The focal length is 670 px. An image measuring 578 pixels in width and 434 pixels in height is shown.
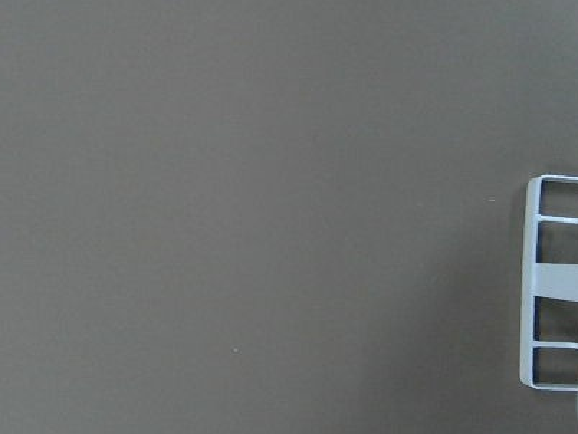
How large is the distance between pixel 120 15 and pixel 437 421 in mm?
319

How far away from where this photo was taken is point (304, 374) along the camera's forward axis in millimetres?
410

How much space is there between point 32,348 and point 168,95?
0.579 feet

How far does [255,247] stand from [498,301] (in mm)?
153

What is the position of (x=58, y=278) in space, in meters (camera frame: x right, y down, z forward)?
(-0.141, 0.037, 0.398)

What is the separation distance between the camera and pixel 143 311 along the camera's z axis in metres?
0.403

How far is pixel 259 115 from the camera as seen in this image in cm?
41.8

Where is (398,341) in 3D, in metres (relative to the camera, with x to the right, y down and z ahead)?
(0.067, 0.076, 0.418)

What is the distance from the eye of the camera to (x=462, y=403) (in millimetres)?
419

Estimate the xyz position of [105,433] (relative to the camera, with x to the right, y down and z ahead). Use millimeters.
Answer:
(-110, 130, 396)

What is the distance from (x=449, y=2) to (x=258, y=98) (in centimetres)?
13.6

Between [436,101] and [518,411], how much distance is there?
0.647 feet

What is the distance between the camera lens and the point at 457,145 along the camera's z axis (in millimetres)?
428

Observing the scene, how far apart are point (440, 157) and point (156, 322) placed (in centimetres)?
20.4

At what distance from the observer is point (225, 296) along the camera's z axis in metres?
0.409

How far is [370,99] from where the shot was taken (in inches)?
16.73

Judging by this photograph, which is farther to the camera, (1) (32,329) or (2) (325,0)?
(2) (325,0)

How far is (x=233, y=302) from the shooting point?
0.409 meters

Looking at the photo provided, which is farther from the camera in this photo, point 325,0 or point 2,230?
point 325,0

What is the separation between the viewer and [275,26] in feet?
1.385
